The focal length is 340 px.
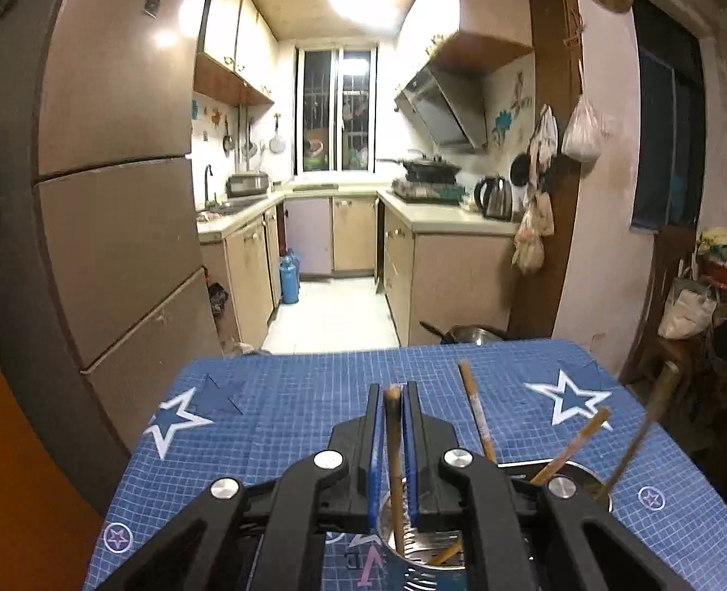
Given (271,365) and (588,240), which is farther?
(588,240)

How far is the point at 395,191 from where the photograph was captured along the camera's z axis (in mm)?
2198

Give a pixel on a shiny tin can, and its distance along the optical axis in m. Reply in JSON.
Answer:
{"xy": [424, 580], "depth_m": 0.138}

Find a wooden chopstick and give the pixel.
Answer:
(393, 455)

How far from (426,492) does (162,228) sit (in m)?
0.872

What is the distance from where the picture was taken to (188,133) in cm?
78.9

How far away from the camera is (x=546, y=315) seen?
1.279 m

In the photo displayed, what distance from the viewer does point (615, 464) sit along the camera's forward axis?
0.957ft

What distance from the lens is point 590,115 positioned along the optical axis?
86.8 cm

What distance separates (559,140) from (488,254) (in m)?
0.604

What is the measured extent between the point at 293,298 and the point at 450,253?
1.496 meters

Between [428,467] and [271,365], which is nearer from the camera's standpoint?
[428,467]

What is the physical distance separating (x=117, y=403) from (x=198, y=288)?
46.9cm

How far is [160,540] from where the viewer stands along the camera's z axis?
0.044m

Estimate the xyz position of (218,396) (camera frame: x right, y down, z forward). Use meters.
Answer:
(-0.228, 0.153, 0.466)

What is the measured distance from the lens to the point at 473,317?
1.548 meters

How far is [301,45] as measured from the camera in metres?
2.548

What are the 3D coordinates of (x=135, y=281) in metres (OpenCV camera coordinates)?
(-0.513, -0.039, 0.616)

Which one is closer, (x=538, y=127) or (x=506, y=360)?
(x=506, y=360)
